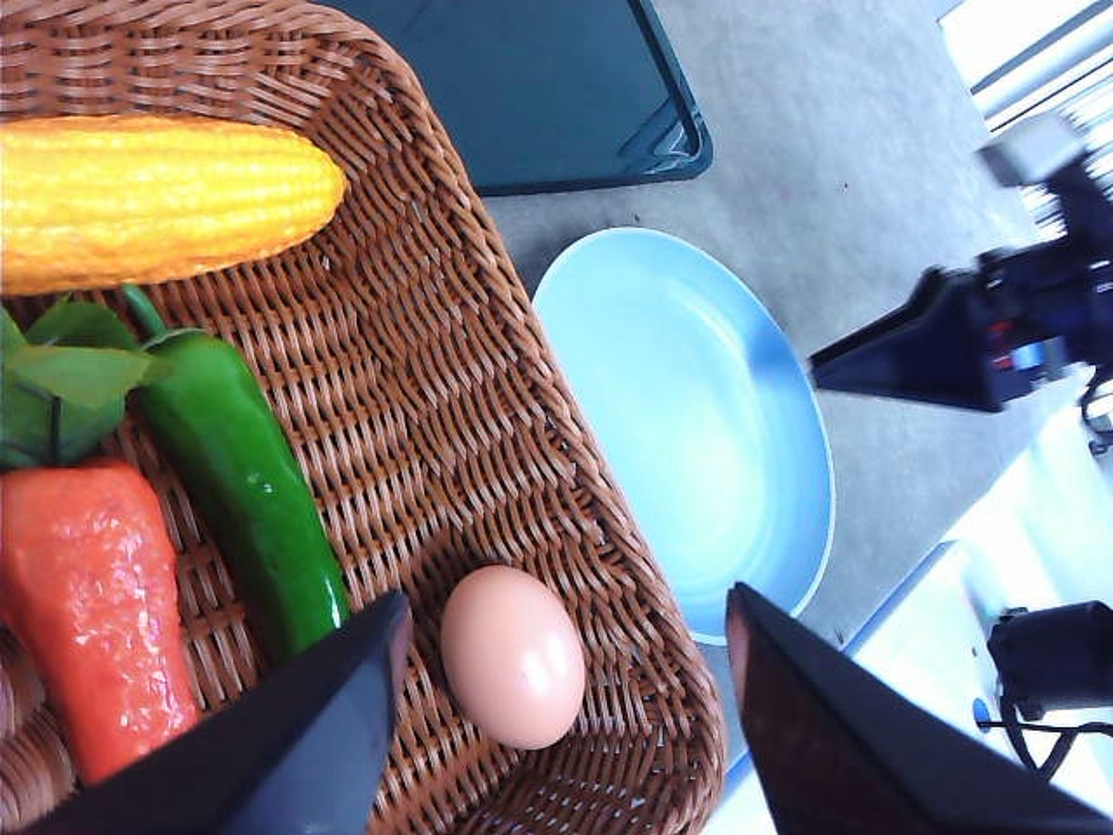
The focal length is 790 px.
(1) I'm curious how wide the egg at (513, 658) is. A rough figure will do. Tell me briefly.
Solution: 2 in wide.
(2) Guess how far the basket at (574, 521) is from the lens. A rough figure will do. Tell me briefly.
Solution: It's 11 in away.
(3) Which sits further from the lens, the carrot at (94, 611) or the green pepper at (244, 489)? Tell me briefly.
Solution: the green pepper
